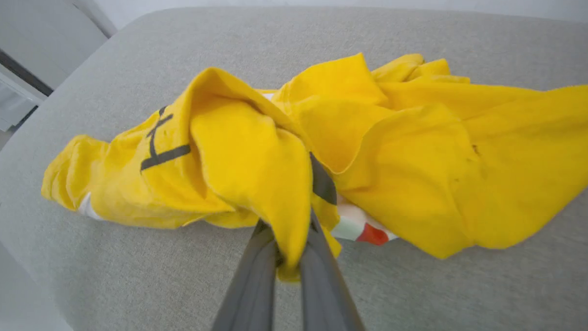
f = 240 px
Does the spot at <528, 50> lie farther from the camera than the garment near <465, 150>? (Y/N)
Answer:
Y.
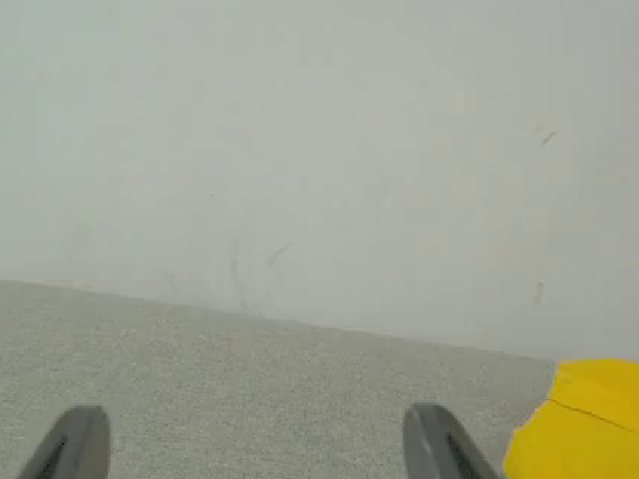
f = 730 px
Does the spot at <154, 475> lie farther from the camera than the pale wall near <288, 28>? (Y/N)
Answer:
N.
